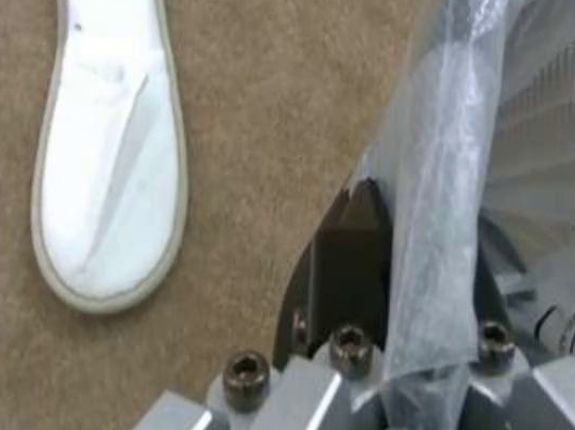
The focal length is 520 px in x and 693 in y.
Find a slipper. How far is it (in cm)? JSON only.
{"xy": [111, 178], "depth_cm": 39.1}
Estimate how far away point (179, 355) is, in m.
0.384
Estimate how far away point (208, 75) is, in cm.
46.2
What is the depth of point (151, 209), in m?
0.396
